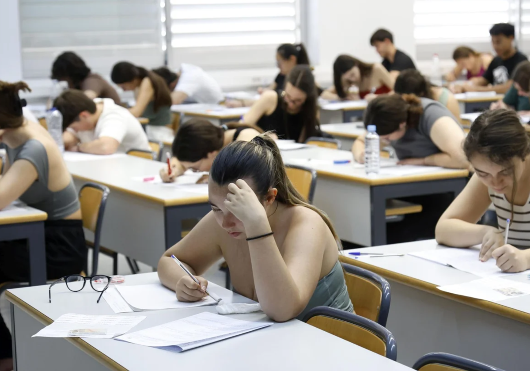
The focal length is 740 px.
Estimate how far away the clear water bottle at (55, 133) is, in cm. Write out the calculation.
Edges: (58, 110), (61, 152)
True size ≈ 28.0 cm
Size in pixels = sqrt((61 - 58)^2 + (152 - 110)^2) = 42 px
Distance from the camera = focal length * true size / size in pixels = 740 * 28.0 / 42 = 493.3 cm
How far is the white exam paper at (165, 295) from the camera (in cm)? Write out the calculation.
Edges: (115, 285), (216, 302)
True size ≈ 27.5 cm
Size in pixels = sqrt((216 - 115)^2 + (302 - 285)^2) = 102 px
Distance from the camera = focal length * true size / size in pixels = 740 * 27.5 / 102 = 199.5 cm
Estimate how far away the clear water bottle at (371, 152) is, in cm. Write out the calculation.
Edges: (372, 124), (372, 173)
True size ≈ 24.6 cm
Size in pixels = 173 - 124 = 49 px
Distance from the camera = focal length * true size / size in pixels = 740 * 24.6 / 49 = 371.5 cm
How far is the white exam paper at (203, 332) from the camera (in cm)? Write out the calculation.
Edges: (115, 338), (271, 323)
True size ≈ 35.8 cm
Size in pixels = sqrt((271 - 115)^2 + (338 - 323)^2) = 157 px
Distance from the camera = focal length * true size / size in pixels = 740 * 35.8 / 157 = 168.7 cm
